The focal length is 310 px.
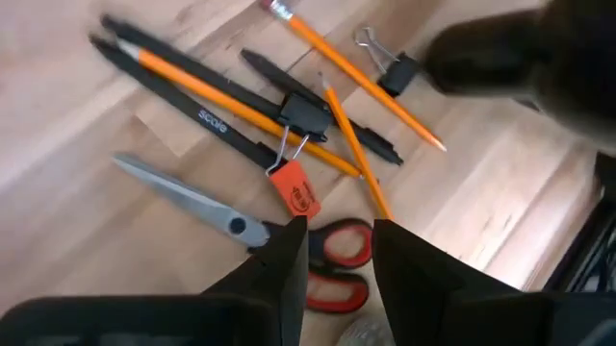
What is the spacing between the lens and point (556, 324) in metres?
0.036

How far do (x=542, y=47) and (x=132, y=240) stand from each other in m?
0.258

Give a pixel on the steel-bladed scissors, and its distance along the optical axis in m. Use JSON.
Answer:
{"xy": [214, 213], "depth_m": 0.191}

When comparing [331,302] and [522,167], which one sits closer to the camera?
[331,302]

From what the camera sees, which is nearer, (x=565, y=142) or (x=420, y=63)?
(x=420, y=63)

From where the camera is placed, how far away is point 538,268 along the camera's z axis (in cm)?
34.3

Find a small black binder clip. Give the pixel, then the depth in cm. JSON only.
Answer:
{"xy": [390, 67], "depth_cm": 23.9}

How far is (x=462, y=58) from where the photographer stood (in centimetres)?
22.3

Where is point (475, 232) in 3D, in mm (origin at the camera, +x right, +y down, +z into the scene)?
(154, 56, 296)

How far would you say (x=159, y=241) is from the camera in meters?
0.181

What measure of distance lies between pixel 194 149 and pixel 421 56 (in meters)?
0.189

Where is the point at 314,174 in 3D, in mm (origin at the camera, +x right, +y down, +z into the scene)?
(0, 1, 222)

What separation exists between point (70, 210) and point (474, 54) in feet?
0.865

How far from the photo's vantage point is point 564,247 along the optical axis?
360 millimetres

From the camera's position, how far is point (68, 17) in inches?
6.18

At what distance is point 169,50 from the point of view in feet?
0.569

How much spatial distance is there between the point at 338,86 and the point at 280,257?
0.569ft

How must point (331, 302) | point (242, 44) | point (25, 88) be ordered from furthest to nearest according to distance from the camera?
point (331, 302) → point (242, 44) → point (25, 88)

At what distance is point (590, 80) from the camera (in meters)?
0.157
